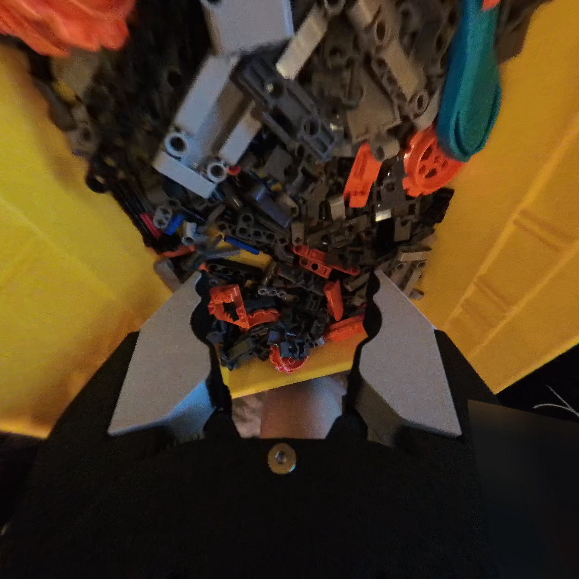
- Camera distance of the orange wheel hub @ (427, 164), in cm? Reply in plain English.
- The depth of the orange wheel hub @ (427, 164) is 13 centimetres.
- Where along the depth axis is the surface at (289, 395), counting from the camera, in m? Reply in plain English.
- The surface at (289, 395) lies at roughly 0.26 metres from the camera.
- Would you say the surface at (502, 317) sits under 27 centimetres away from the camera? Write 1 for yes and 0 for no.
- 1
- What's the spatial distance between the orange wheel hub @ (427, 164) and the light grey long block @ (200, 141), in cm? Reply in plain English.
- Taking depth into account, the orange wheel hub @ (427, 164) and the light grey long block @ (200, 141) are 11 centimetres apart.
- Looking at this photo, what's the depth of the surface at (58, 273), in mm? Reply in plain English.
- The estimated depth of the surface at (58, 273) from the camera is 86 millimetres.
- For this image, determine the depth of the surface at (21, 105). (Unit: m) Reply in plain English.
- Measured from the camera, the surface at (21, 105) is 0.08 metres away.
